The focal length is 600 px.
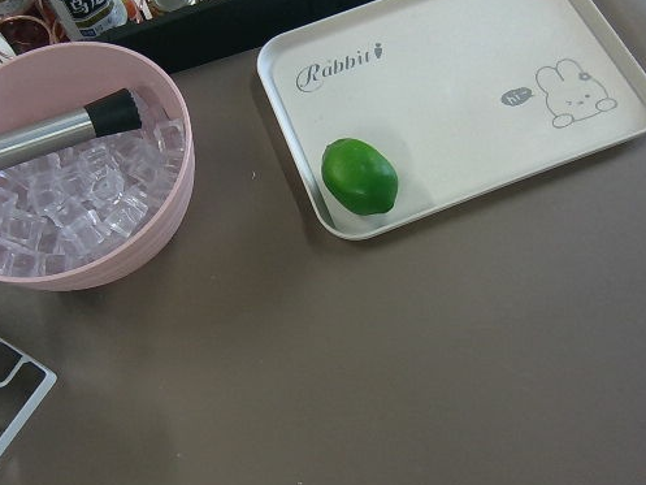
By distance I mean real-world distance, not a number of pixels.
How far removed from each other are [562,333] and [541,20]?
0.992 ft

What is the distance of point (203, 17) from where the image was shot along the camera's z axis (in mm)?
558

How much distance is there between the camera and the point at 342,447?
429mm

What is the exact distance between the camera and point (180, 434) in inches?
17.40

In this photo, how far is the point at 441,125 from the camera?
0.533 m

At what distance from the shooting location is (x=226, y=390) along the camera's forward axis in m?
0.453

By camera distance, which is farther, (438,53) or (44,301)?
(438,53)

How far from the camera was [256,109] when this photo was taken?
21.98 inches

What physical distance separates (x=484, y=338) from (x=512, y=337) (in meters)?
0.021

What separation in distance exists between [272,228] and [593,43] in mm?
337

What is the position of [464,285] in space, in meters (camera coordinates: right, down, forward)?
(0.111, 0.034, 0.472)

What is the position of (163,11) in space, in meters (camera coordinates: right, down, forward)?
(-0.170, -0.246, 0.653)

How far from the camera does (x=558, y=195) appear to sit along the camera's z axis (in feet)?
1.631

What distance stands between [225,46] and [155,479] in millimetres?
389

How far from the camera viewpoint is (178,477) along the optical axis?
0.429 meters

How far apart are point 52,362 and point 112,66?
0.777ft

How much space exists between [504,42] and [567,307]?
258mm

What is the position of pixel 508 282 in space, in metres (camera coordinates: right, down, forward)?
(0.145, 0.031, 0.470)

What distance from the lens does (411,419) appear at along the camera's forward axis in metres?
0.433

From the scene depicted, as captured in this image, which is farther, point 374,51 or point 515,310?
point 374,51

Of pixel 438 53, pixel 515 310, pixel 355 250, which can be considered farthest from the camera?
pixel 438 53

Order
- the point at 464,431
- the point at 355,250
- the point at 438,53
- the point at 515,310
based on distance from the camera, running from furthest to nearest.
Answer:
the point at 438,53
the point at 355,250
the point at 515,310
the point at 464,431
